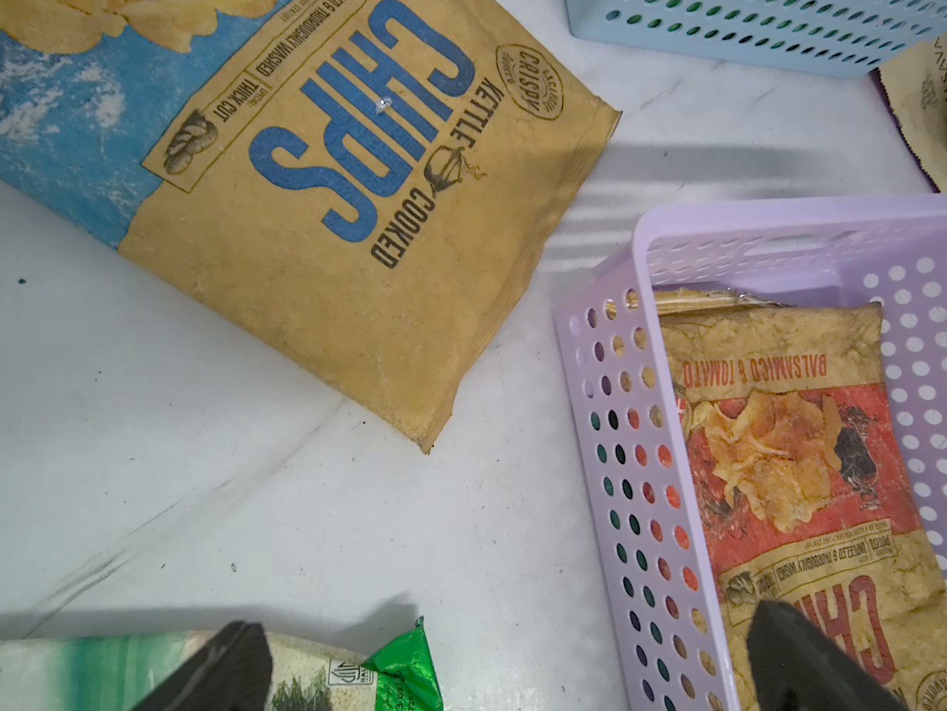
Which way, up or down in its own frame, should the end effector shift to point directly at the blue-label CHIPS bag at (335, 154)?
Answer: Up.
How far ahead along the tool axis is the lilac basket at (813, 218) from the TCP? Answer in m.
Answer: 0.157 m.
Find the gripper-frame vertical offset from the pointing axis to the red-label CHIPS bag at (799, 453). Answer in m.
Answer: Down 0.077 m.
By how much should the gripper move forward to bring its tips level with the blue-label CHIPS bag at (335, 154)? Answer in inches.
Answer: 6.1 in.
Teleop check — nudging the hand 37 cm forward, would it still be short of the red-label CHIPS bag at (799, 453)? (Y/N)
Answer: N.
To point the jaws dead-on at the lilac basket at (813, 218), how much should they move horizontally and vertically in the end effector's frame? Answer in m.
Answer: Right 0.147 m; up 0.045 m.
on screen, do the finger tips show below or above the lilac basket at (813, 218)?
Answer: Below.
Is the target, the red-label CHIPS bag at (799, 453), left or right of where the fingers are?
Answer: Right.
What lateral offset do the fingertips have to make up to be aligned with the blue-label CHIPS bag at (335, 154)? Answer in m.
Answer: Left 0.060 m.
